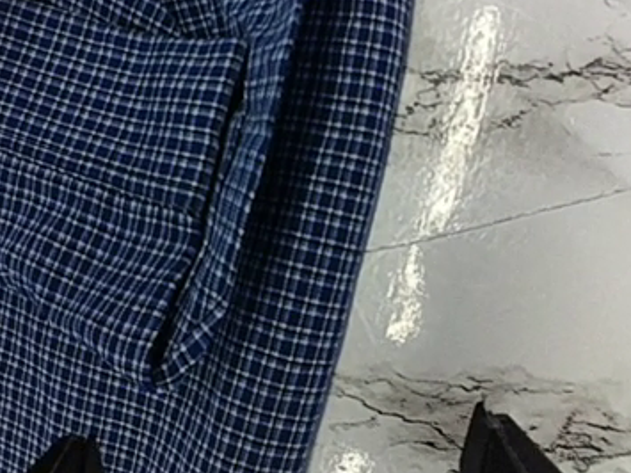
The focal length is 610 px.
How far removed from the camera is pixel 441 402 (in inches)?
7.36

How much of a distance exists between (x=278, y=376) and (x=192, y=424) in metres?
0.036

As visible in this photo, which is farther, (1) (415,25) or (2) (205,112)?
(1) (415,25)

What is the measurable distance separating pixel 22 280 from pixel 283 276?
82mm

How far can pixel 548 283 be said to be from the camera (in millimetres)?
181

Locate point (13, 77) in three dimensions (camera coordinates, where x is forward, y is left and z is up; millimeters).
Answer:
(184, 102, 52)

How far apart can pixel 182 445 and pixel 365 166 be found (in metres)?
0.107

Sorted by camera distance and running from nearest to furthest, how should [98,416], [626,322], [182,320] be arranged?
[182,320] < [626,322] < [98,416]

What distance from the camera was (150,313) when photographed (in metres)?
0.154

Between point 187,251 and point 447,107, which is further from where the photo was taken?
point 447,107

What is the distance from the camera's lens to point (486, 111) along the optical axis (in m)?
0.187

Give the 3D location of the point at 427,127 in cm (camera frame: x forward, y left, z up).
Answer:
(19.1, -3.6, 3.4)

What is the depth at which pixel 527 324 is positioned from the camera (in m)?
0.182

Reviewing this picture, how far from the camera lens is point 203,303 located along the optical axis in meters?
0.150

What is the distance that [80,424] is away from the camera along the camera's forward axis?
0.202 m

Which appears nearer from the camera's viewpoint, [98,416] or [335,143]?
[335,143]

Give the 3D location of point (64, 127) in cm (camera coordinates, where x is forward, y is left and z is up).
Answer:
(18.2, 8.0, 3.4)

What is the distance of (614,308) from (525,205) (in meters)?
0.044

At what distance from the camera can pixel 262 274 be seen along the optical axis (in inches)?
7.26

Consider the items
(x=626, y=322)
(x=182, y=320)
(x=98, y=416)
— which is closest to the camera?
(x=182, y=320)

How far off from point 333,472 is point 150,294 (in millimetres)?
87

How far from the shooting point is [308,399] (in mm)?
181

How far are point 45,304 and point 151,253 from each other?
1.62 inches
